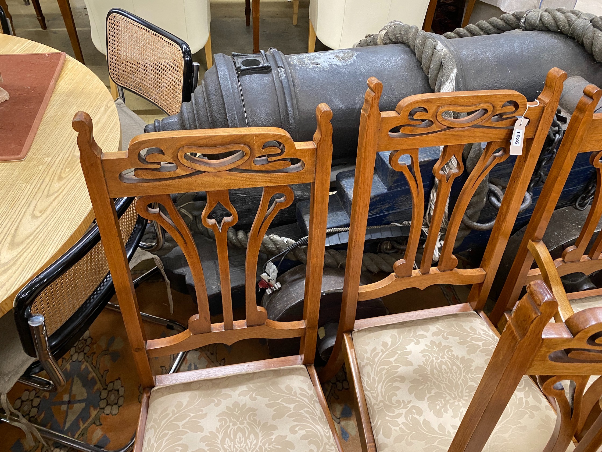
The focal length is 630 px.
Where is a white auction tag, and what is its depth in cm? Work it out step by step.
Location: (518, 136)
Opposite edges: (514, 155), (522, 116)
Apparent size = sqrt((522 - 514)**2 + (155 - 116)**2) = 40 px
Actual size ~ 8.5 cm
Distance = focal length * actual size / apparent size = 630 * 8.5 / 40 = 133.9 cm
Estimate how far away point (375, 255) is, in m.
1.95
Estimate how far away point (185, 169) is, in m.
1.21
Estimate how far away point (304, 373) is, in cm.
151.0
